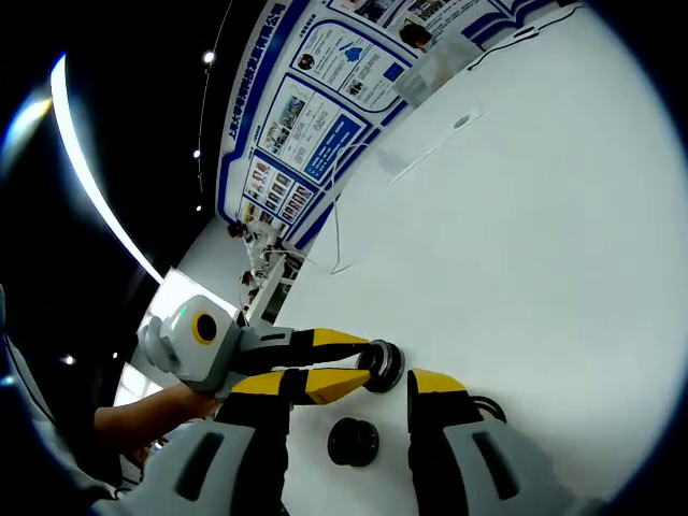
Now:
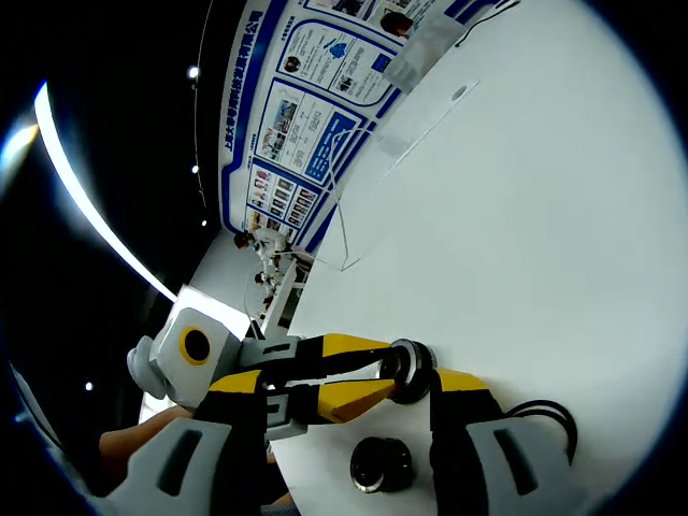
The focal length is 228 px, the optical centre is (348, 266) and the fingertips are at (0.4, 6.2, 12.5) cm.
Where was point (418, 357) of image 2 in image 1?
[390, 355]
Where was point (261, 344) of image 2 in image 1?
[259, 332]
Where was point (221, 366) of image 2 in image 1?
[224, 347]
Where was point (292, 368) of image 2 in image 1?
[286, 354]
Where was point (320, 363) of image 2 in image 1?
[311, 352]
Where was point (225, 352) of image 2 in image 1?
[228, 335]
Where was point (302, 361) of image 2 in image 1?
[294, 348]
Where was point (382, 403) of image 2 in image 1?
[357, 390]
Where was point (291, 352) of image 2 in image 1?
[286, 340]
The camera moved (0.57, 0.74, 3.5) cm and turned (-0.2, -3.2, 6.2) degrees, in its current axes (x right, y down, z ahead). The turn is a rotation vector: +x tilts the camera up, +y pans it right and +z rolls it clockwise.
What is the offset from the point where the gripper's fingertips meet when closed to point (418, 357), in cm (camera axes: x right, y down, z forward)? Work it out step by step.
Match in image 1: (390, 355)
Lens distortion: small
Without the rotation = (390, 355) rotated by (0.2, 3.2, -6.2) degrees = (413, 349)
Shift in y = 349 - 357 = -8 px, too small to triangulate
Depth ≈ 12.4 cm
Right of the camera ≈ 4.2 cm
Down from the camera ≈ 5.4 cm
Offset = (right, down, depth) - fingertips = (4.2, 5.4, 12.4) - (0.4, 6.2, 12.5) = (3.8, -0.8, -0.1) cm
Between the fingers? maybe
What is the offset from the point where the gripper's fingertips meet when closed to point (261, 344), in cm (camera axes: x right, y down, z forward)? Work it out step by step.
Match in image 1: (259, 332)
Lens distortion: small
Without the rotation = (259, 332) rotated by (0.2, 3.2, -6.2) degrees = (281, 338)
Shift in x = 281 - 261 = 20 px
Pixels from centre = 281 - 348 = -67 px
Depth = (focal length × move right - pixels from centre × move ahead) / shift = (228 × 0.57 - (-67) × 3.5) / 20 = (129.96 - (-234.5)) / 20 = 364.46 / 20 = 18.2 cm
Right of the camera ≈ -7.6 cm
Down from the camera ≈ 6.9 cm
Offset = (right, down, depth) - fingertips = (-7.6, 6.9, 18.2) - (0.4, 6.2, 12.5) = (-8.0, 0.7, 5.7) cm
Between the fingers? no
